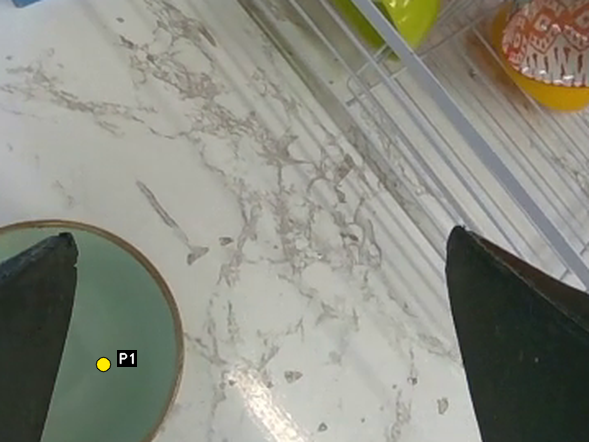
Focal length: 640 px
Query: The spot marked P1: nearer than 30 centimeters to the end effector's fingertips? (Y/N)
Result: Y
